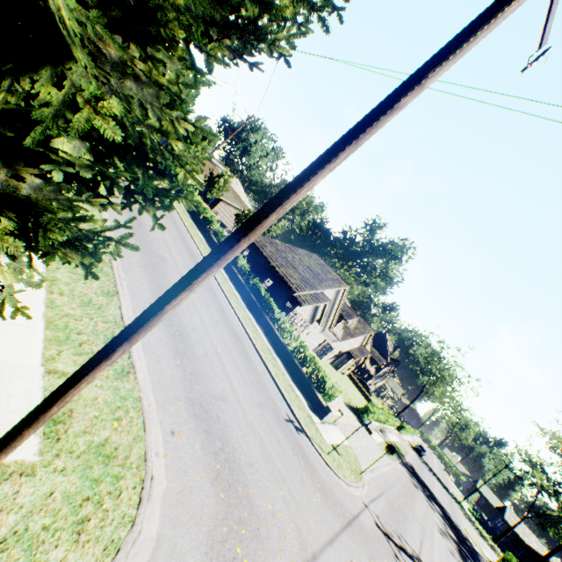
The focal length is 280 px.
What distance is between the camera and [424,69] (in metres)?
2.78

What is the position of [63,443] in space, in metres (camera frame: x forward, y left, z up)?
(4.16, 3.22, -2.41)

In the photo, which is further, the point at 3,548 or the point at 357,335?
the point at 357,335

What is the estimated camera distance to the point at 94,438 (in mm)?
4598

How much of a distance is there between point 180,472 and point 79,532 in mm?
2200

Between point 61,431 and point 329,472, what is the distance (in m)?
11.0

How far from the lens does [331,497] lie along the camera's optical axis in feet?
33.9

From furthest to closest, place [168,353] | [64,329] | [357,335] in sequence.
1. [357,335]
2. [168,353]
3. [64,329]

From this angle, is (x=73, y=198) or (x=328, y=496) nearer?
(x=73, y=198)

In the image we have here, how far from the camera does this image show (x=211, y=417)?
7812 millimetres

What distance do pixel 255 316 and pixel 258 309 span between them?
0.59 metres

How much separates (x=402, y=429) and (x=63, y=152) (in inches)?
2450

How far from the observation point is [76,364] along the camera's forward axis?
532 cm

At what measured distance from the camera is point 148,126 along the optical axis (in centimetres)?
308

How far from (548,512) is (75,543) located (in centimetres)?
8366

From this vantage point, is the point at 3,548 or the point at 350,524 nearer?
the point at 3,548

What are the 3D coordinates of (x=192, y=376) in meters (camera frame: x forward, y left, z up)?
(8.52, 2.68, -2.89)

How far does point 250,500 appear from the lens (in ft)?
22.1

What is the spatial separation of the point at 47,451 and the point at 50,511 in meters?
0.76

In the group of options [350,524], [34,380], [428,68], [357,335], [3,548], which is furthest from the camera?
[357,335]

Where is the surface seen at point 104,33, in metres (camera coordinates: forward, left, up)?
(2.23, 1.40, 1.96)

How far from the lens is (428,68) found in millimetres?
2775

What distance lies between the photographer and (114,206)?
4672 mm
